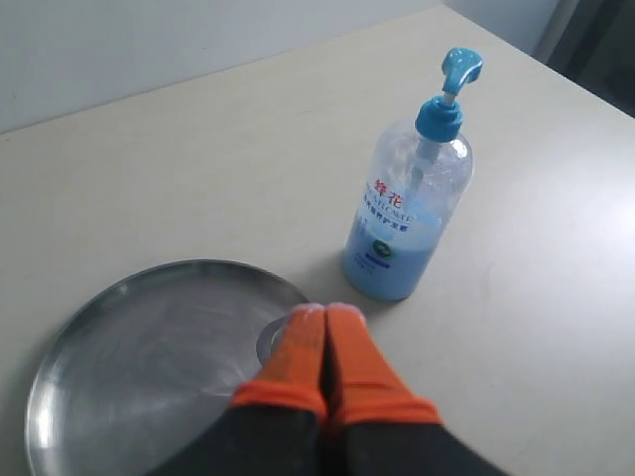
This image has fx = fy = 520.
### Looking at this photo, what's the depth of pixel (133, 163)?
~0.611 m

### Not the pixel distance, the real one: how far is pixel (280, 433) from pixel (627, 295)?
~0.633 m

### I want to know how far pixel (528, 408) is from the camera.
~0.490 m

